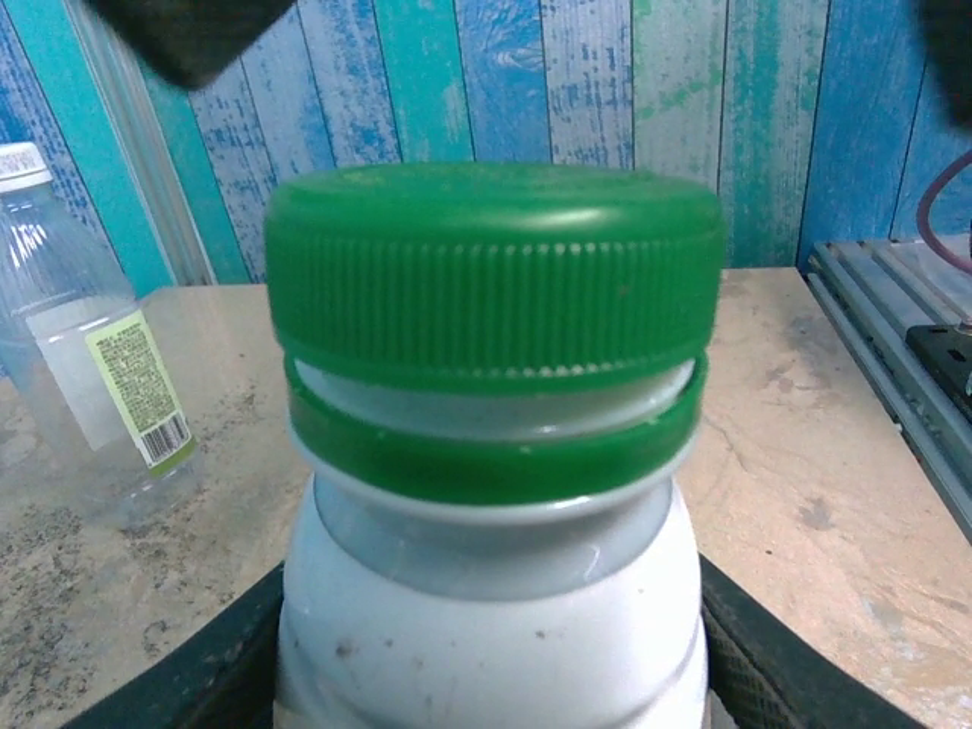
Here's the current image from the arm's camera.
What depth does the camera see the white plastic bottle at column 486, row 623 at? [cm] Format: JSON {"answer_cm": 6}
